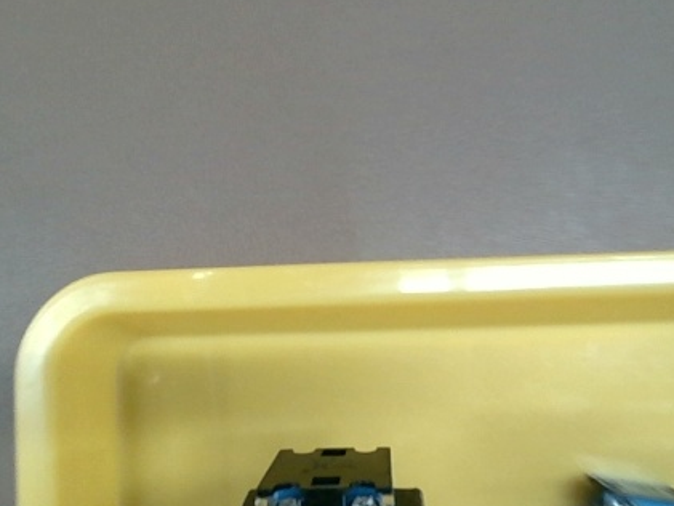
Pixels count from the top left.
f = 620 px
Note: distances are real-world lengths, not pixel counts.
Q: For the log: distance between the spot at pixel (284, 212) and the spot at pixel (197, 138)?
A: approx 46 mm
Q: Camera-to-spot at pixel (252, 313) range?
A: About 216 mm.
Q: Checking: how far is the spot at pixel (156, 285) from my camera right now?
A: Estimated at 217 mm.
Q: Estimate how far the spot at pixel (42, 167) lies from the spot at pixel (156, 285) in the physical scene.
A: Roughly 82 mm in a straight line.
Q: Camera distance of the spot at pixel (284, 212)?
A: Close to 245 mm.
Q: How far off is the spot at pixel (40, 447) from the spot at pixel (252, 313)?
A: Roughly 87 mm in a straight line.
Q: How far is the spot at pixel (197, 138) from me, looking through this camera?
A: It's 252 mm away.
